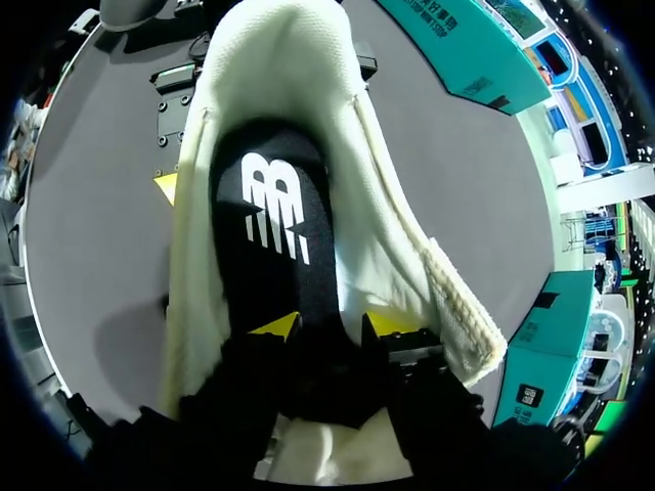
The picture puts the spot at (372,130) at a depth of 6.3cm.
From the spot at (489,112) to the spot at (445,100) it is 15.5cm.
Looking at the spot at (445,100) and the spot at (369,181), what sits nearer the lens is the spot at (369,181).
